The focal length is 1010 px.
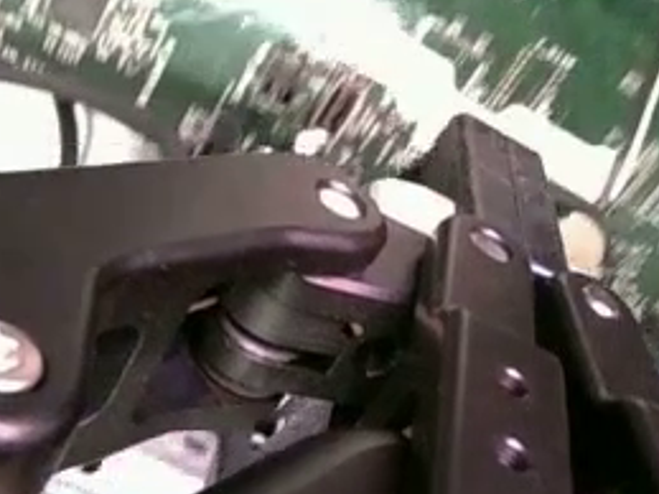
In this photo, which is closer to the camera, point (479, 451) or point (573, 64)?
point (479, 451)

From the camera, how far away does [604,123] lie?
228 mm

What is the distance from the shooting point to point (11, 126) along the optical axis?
0.848ft

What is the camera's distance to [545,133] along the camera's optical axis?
0.23 m

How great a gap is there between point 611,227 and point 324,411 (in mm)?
145

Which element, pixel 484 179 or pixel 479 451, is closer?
pixel 479 451

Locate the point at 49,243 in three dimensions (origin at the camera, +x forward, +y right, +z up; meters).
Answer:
(0.088, -0.024, 0.000)

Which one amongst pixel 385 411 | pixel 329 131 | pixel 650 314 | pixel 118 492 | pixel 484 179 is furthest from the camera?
pixel 650 314

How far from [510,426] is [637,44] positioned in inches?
6.02

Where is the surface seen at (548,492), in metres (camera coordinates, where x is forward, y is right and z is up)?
(0.081, 0.018, -0.020)

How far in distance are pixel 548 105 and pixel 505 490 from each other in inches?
6.35

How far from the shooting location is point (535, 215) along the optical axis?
0.468ft

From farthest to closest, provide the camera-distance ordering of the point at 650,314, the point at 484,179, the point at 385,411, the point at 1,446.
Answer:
the point at 650,314
the point at 484,179
the point at 385,411
the point at 1,446

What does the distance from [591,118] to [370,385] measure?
13.2 cm

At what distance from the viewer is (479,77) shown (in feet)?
0.74

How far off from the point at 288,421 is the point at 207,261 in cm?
2.6

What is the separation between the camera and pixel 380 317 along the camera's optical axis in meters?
0.11

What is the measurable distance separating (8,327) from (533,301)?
6.1cm

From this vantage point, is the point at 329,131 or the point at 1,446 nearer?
the point at 1,446

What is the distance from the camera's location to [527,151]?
0.538 feet

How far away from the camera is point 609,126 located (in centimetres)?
22.8

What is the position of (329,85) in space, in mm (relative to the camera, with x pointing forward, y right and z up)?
(220, 0, 35)

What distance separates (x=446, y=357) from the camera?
0.307 feet
